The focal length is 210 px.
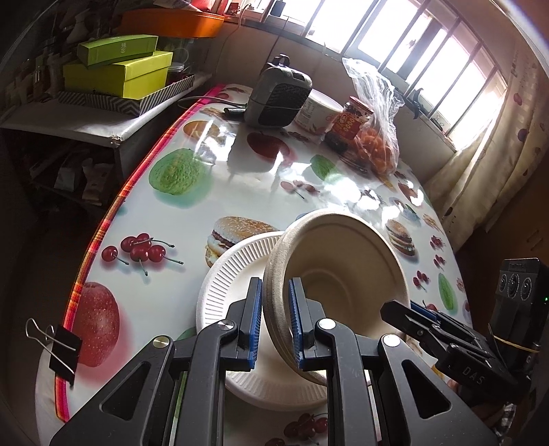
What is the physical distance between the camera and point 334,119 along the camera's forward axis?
43.9cm

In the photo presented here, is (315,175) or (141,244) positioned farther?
(315,175)

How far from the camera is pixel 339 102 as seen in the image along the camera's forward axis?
60.7cm

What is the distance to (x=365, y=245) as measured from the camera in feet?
0.57

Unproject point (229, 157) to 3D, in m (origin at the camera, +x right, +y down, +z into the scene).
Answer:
(-0.065, -0.110, 0.300)

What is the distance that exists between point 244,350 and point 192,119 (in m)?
0.38

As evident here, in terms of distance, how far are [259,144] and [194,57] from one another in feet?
1.38

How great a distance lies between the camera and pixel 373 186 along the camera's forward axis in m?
0.44

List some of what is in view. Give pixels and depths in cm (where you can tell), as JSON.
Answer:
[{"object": "binder clip", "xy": [58, 347]}, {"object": "ribbed paper plate", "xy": [230, 274], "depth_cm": 18.8}]

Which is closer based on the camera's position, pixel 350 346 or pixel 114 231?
pixel 350 346

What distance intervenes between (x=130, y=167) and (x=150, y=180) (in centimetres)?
21.7

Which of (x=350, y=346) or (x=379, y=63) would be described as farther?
(x=379, y=63)

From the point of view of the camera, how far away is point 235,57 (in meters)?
0.50

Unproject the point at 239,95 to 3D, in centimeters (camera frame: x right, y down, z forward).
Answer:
(-8.5, -34.2, 45.3)

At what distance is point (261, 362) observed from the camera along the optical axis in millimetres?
156

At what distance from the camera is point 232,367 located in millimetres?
67

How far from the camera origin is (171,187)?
0.757ft

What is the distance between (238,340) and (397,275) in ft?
0.49
